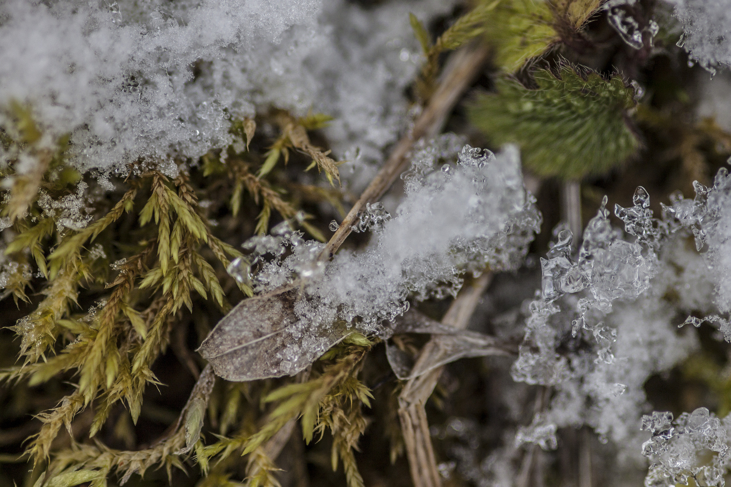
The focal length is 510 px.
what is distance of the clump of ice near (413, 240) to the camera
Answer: 0.043 metres.
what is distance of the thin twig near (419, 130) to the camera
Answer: 0.051 metres.
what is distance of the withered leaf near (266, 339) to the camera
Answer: 0.042 metres.
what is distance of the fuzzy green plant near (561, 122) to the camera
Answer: 0.046 metres.
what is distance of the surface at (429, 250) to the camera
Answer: 0.043 metres.
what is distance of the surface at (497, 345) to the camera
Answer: 0.049 metres.
